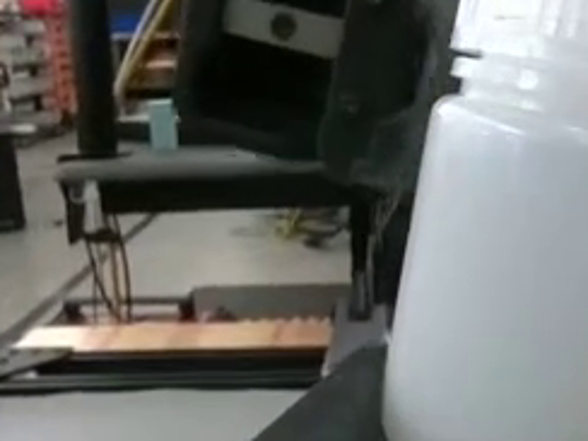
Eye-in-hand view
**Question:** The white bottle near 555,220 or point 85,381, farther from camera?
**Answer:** point 85,381

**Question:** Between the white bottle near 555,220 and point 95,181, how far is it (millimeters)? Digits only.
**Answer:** 955

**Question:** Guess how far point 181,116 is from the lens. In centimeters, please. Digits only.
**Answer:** 19.4

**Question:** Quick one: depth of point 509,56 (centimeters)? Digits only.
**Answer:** 7.1

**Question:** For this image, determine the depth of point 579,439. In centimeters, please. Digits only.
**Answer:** 7.3

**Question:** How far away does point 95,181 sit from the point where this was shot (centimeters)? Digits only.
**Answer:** 98.9

